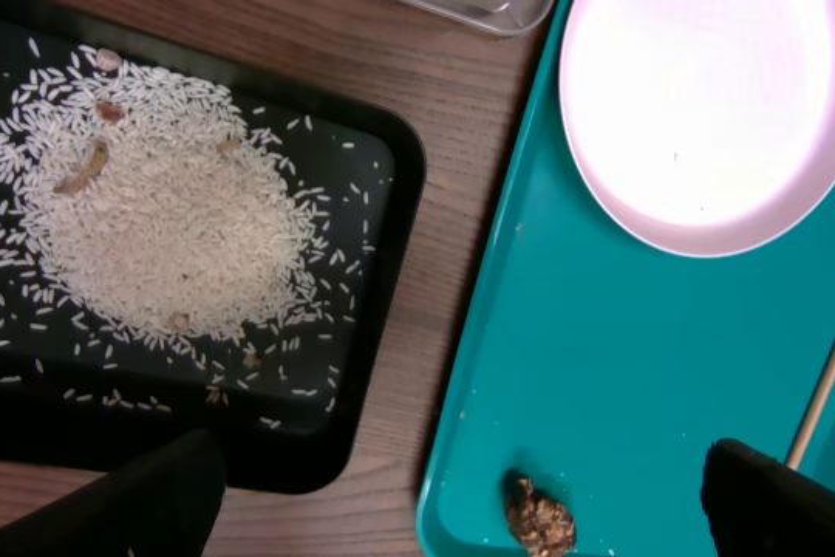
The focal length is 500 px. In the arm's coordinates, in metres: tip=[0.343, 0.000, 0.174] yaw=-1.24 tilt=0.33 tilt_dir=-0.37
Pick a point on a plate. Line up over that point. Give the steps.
Plate: pixel (716, 90)
Going straight down, the gripper lands at: (394, 286)
Error right in the picture ≈ 0.182 m
Error up in the picture ≈ 0.100 m
Picture right, in the arm's axes = (cos(yaw), sin(yaw)) = (cos(-1.24), sin(-1.24)) = (0.325, -0.946)
Picture up, in the arm's axes = (-sin(yaw), cos(yaw)) = (0.946, 0.325)
Move = error right × picture right + error up × picture up = 0.182 × (0.325, -0.946) + 0.100 × (0.946, 0.325) = (0.154, -0.140) m
New position = tip + move = (0.343, 0.000) + (0.154, -0.140) = (0.497, -0.140) m
Distance to move = √(0.154² + (-0.140)²) = 0.208 m
Lined up before the move (within 0.02 m)? 0.208 ≥ 0.02, so no
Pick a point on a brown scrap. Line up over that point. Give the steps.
Brown scrap: pixel (73, 184)
Going straight down, the gripper lands at: (394, 286)
Error right in the picture ≈ -0.141 m
Error up in the picture ≈ 0.047 m
Picture right, in the arm's axes = (cos(yaw), sin(yaw)) = (cos(-1.24), sin(-1.24)) = (0.325, -0.946)
Picture up, in the arm's axes = (-sin(yaw), cos(yaw)) = (0.946, 0.325)
Move = error right × picture right + error up × picture up = -0.141 × (0.325, -0.946) + 0.047 × (0.946, 0.325) = (-0.001, 0.149) m
New position = tip + move = (0.343, 0.000) + (-0.001, 0.149) = (0.342, 0.149) m
Distance to move = √((-0.001)² + 0.149²) = 0.149 m
Lined up before the move (within 0.02 m)? 0.149 ≥ 0.02, so no
